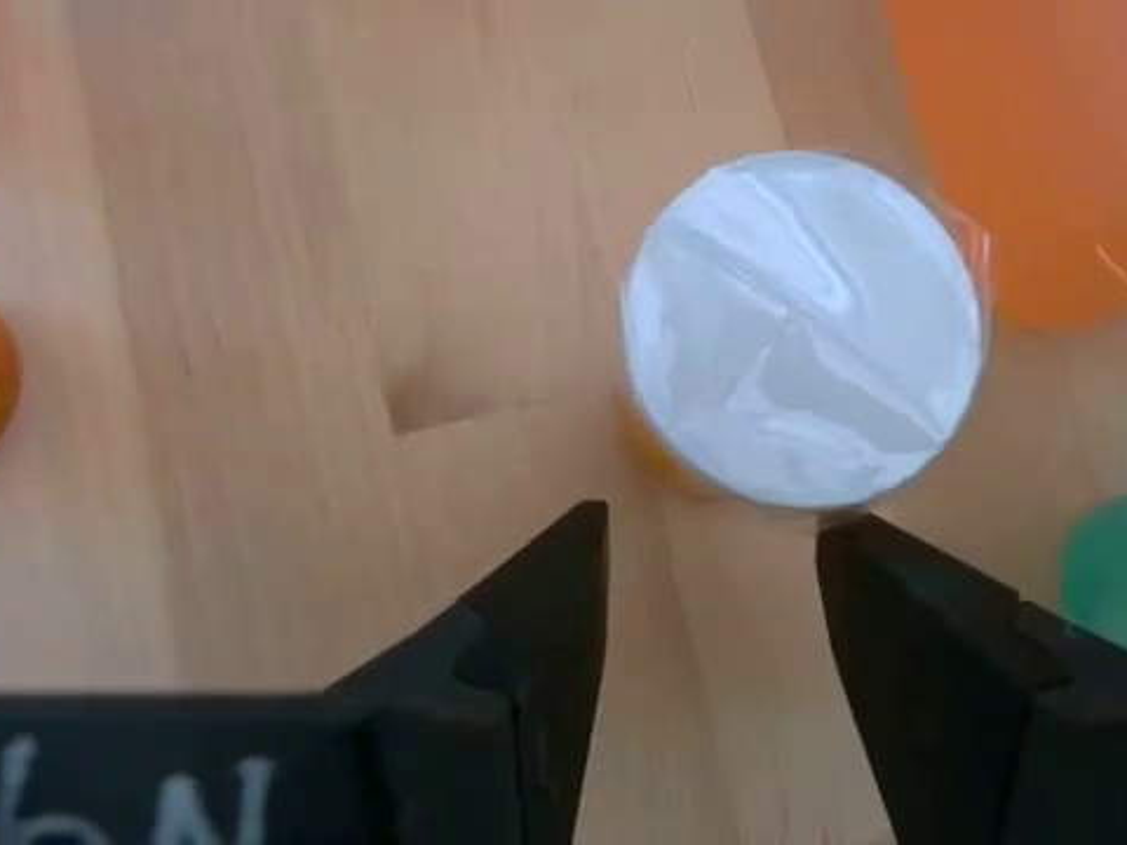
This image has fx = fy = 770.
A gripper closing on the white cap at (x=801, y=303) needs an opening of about 43 mm.
